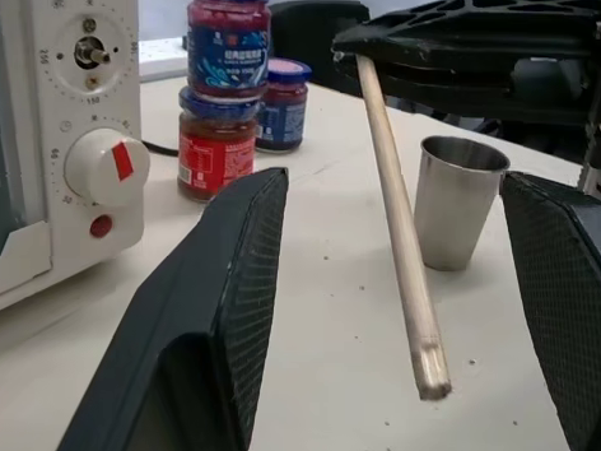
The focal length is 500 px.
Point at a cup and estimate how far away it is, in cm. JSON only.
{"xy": [456, 200], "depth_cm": 33.9}
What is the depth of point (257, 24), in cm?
35.4
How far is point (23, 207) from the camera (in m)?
0.22
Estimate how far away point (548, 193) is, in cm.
8.6
